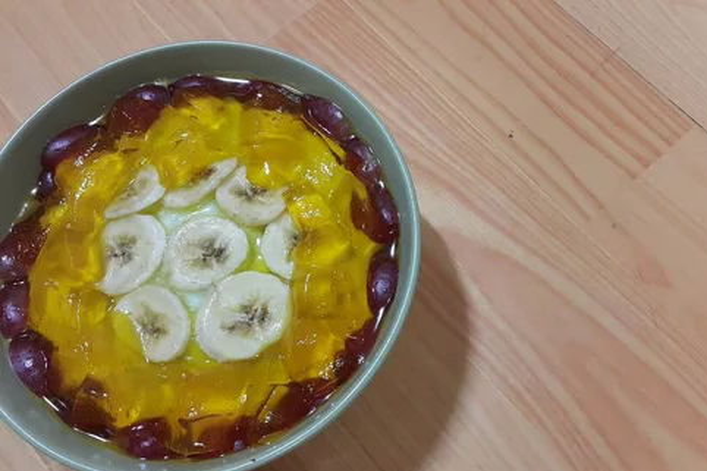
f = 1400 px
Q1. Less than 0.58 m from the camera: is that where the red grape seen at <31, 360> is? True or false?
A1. True.

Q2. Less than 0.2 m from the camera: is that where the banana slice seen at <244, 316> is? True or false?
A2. False.

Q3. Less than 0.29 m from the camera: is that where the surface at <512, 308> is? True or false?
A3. False.

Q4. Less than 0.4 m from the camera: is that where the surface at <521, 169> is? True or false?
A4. False.

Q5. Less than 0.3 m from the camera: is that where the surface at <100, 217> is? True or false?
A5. False.

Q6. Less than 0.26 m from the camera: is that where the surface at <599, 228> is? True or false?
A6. False.

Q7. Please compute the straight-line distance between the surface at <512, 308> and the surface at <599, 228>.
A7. About 0.045 m.

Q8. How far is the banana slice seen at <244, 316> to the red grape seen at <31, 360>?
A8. About 0.071 m.

